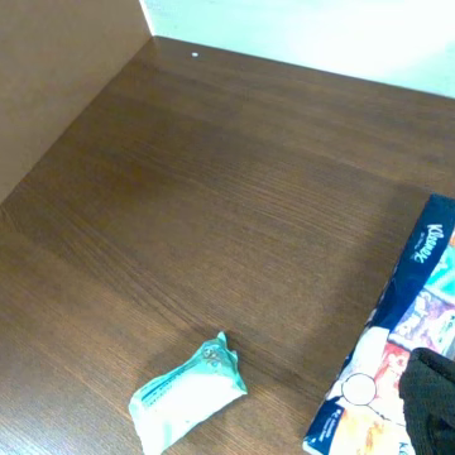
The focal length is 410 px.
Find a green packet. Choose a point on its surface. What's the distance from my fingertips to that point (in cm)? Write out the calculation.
Where the fingertips would meet: pixel (198, 373), depth ≈ 9.5 cm
Green packet: pixel (183, 396), depth ≈ 37.2 cm
Forward = object depth - fingertip depth = 37.2 - 9.5 = 27.7 cm
Right of the fingertips ≈ -1.7 cm
Down from the fingertips ≈ 11.8 cm
Distance = sqrt(forward^2 + right^2 + down^2) = sqrt(27.7^2 + (-1.7)^2 + 11.8^2) = 30.2 cm
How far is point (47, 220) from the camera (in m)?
0.577
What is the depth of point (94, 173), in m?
0.602
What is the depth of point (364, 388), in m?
0.324
